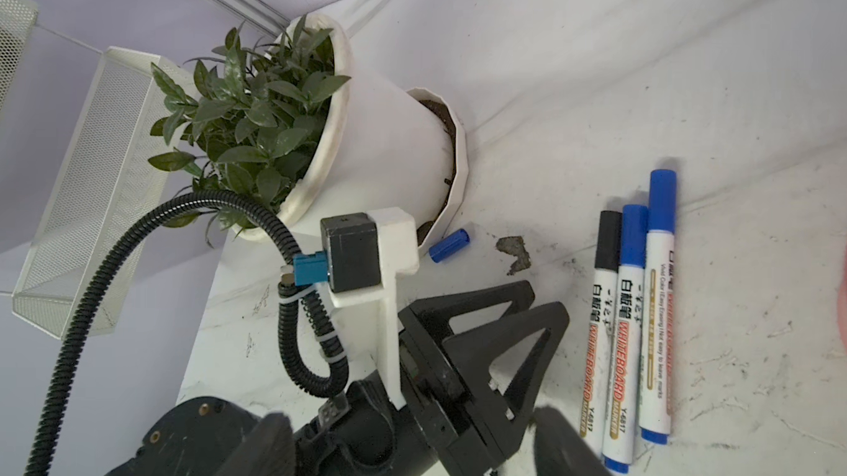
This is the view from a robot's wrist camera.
If a hook dragged the blue cap located at column 664, row 181 horizontally until it lined up with the picture's centre, would it move left or right? Return JSON.
Answer:
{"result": "left"}
Should someone who says the black cap located at column 610, row 217 appears right of the gripper in the wrist camera view be corrected? Return JSON.
Answer:
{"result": "no"}
